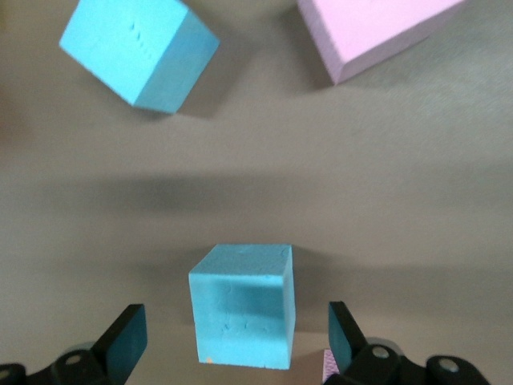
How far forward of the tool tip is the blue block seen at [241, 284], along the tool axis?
2.0 centimetres

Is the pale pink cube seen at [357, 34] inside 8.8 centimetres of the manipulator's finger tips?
no

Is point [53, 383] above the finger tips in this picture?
no

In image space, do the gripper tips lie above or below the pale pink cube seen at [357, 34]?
below

